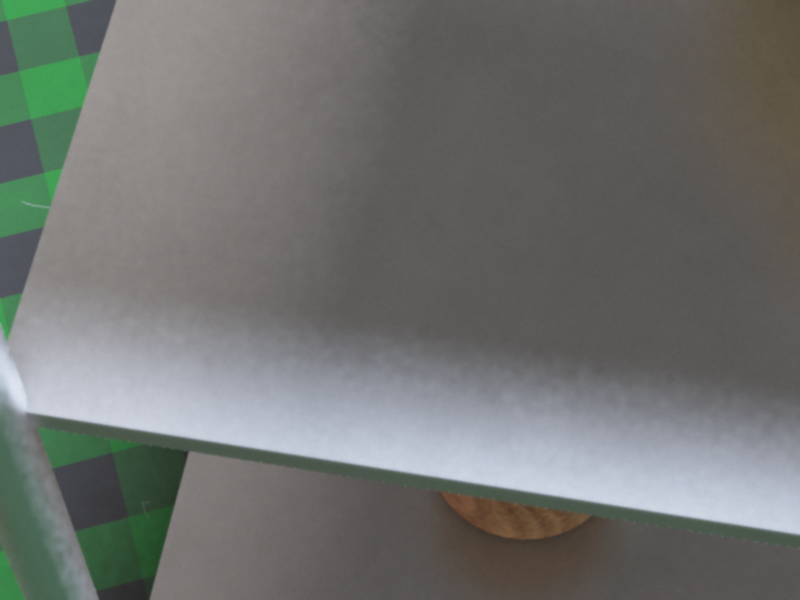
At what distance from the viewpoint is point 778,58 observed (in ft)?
1.544

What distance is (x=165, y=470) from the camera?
0.633 m

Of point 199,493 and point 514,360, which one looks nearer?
point 514,360

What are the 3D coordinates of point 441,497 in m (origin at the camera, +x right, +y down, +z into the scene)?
(0.011, 0.054, 0.620)

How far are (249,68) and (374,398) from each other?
0.083 m

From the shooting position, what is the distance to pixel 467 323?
440mm

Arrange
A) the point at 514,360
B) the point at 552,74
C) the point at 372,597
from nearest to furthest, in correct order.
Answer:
the point at 514,360, the point at 552,74, the point at 372,597

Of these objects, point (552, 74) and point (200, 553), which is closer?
point (552, 74)

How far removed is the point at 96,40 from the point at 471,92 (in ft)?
0.885

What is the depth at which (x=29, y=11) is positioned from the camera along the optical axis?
0.718 m

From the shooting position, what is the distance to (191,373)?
0.436 m

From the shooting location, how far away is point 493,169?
458mm

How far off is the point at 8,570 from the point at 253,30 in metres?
0.207

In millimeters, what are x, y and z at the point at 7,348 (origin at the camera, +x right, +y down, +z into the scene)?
(-72, 9, 416)

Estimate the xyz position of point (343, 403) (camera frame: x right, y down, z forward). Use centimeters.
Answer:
(-1.1, 2.0, 43.2)

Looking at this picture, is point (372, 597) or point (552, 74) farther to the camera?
point (372, 597)

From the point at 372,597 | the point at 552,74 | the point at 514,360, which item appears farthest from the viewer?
the point at 372,597

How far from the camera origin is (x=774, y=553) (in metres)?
0.608

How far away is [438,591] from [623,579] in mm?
50

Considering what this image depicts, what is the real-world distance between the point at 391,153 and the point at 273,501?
7.24 inches

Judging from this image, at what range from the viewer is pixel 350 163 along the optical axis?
1.509ft

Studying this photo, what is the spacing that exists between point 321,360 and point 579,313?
2.01 inches

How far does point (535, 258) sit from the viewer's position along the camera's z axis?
0.447 meters
